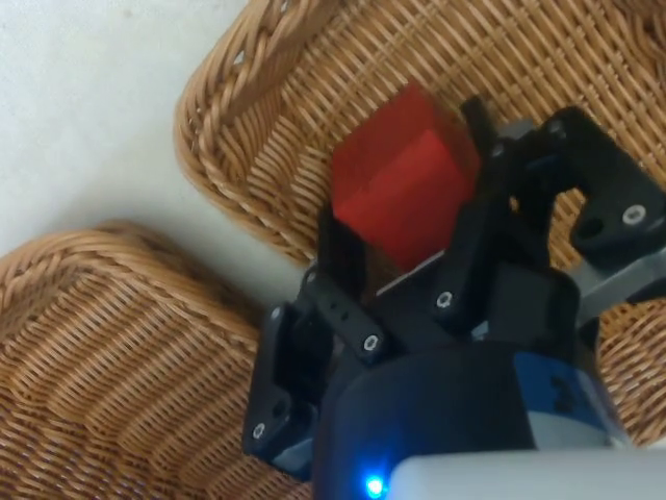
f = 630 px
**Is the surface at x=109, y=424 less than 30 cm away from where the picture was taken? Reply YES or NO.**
NO

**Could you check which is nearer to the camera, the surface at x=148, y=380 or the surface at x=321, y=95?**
The surface at x=321, y=95

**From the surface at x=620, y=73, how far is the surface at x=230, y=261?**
20.0 cm

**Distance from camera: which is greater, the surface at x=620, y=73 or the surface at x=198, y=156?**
The surface at x=620, y=73

